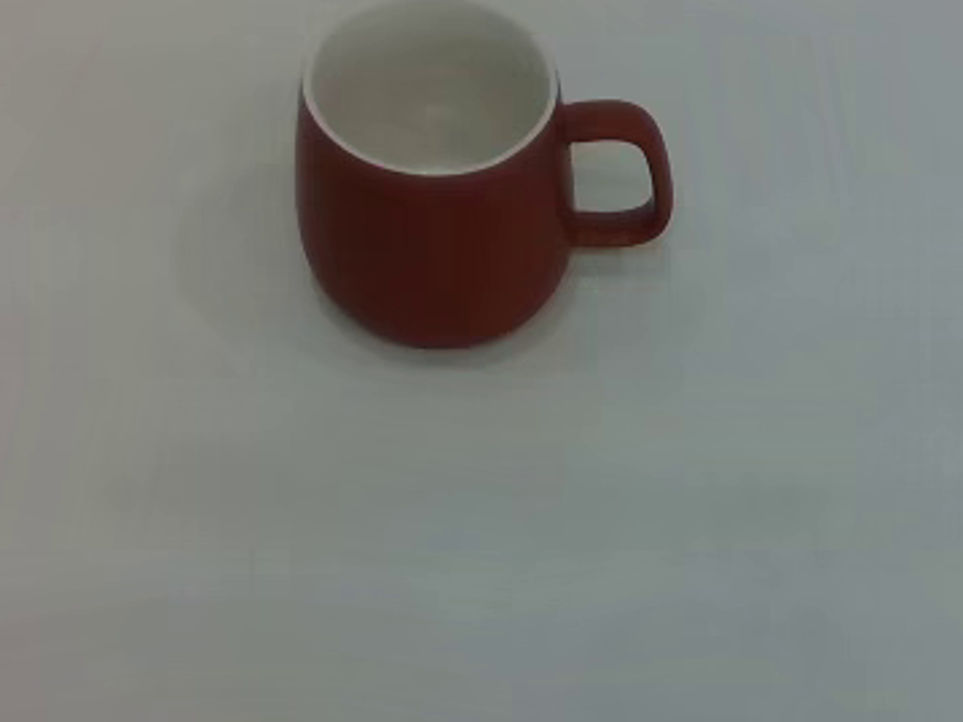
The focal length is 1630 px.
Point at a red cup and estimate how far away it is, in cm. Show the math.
Pixel: (435, 181)
Endpoints: (362, 15), (548, 297)
Span in pixels = sqrt((548 - 362)^2 + (297 - 15)^2) = 338 px
Real span: about 10.9 cm
Distance from the camera = focal length * real span / span in pixels = 1630 * 10.9 / 338 = 52.6 cm
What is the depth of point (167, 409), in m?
0.530
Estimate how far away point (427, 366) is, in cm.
54.7
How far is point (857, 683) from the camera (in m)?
0.501
